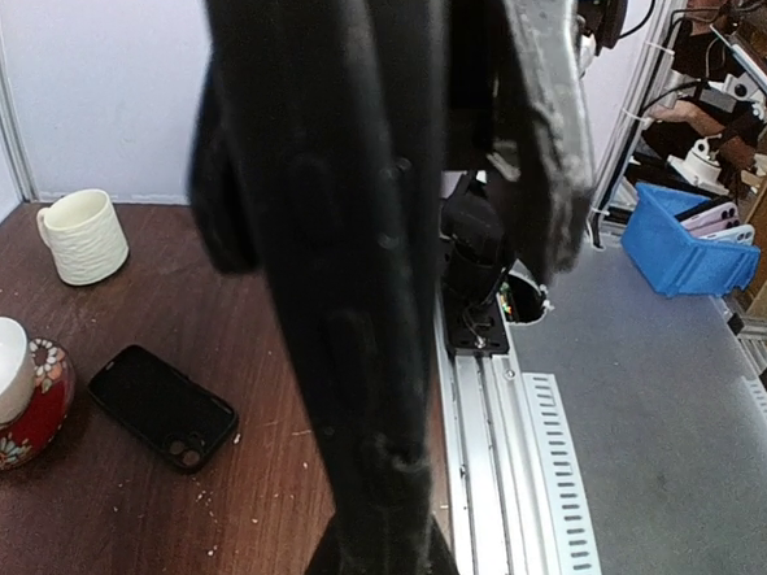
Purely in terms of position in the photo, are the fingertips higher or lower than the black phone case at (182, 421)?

The fingertips are lower in the photo.

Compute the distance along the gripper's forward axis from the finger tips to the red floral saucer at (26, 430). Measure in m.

It's 0.167 m.

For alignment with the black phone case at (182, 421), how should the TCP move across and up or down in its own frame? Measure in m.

To line the gripper up with the black phone case at (182, 421) in its own frame, it should move 0.177 m to the left and 0.151 m down.

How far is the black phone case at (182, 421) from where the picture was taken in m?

Its depth is about 0.354 m.

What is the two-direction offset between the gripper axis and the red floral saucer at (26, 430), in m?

Go 0.333 m to the left and 0.145 m down.

